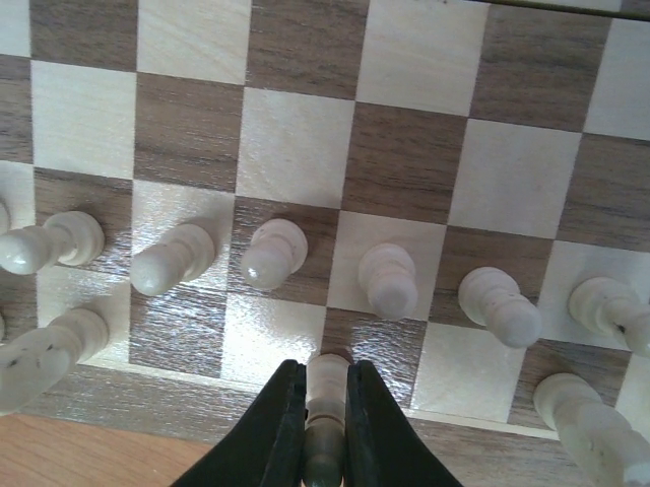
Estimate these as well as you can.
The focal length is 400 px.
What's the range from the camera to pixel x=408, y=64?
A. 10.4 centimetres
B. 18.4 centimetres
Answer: A. 10.4 centimetres
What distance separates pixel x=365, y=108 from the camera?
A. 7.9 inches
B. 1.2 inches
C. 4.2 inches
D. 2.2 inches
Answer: C. 4.2 inches
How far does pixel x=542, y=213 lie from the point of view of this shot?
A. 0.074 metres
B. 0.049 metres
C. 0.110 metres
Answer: C. 0.110 metres
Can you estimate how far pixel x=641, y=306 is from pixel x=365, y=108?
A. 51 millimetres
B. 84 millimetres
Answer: B. 84 millimetres
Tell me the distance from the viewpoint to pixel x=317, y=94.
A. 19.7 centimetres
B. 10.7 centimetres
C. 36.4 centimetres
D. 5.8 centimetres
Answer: B. 10.7 centimetres
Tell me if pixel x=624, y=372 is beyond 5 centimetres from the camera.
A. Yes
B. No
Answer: A. Yes
